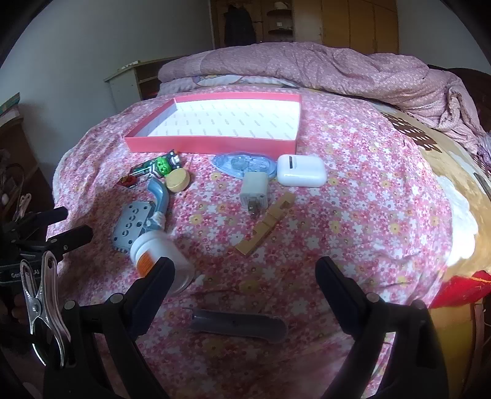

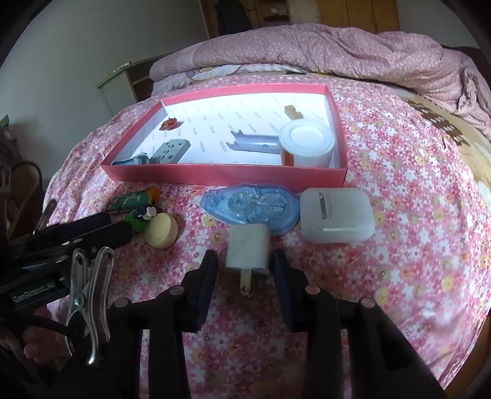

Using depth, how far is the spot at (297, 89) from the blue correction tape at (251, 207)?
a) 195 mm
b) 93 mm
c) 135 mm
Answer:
a
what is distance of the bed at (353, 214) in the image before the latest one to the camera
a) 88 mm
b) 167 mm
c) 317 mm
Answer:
b
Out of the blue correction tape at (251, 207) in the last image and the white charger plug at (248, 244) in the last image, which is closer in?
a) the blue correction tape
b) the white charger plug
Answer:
b
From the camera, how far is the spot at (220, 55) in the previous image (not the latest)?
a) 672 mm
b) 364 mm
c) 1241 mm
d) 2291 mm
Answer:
a
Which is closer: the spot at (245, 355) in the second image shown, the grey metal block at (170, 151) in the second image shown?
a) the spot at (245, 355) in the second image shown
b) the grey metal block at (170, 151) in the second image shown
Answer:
a
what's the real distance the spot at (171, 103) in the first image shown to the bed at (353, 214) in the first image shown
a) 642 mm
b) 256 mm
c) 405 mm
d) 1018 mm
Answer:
c
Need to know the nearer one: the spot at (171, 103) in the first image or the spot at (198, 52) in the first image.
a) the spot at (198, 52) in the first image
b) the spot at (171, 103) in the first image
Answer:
b
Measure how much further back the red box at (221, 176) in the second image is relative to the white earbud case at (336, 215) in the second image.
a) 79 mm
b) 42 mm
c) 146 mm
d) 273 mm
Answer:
b
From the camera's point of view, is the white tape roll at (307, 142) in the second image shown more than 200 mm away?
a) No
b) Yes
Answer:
a
